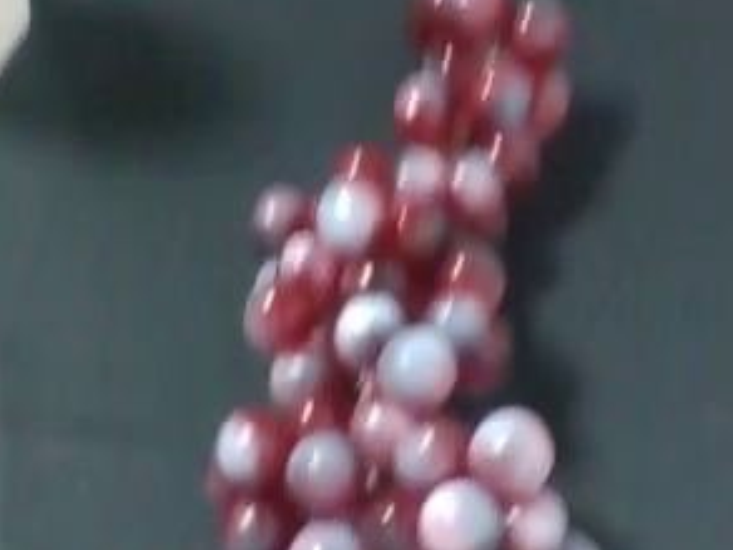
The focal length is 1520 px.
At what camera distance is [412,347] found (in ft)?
1.221

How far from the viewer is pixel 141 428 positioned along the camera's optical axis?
1.416ft

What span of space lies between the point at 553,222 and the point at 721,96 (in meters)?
0.071

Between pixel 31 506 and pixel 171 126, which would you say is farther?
pixel 171 126

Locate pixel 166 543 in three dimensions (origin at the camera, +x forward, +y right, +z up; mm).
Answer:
(412, -54, -73)

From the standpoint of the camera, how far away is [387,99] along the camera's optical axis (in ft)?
1.619

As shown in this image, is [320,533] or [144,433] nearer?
[320,533]

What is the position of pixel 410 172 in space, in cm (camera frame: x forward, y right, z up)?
(42.2, 1.2, 2.8)

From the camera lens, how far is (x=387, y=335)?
38.1 cm

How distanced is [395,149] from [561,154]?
5.1 cm

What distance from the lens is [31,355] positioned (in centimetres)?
44.5

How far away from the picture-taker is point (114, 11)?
515mm

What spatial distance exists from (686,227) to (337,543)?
0.163 m

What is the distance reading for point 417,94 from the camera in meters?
0.446

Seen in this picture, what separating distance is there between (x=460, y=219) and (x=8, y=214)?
0.144 meters

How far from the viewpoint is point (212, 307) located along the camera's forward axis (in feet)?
1.486

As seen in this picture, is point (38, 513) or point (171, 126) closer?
point (38, 513)

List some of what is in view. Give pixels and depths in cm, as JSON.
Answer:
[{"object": "grapes", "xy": [417, 367], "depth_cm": 36.9}]
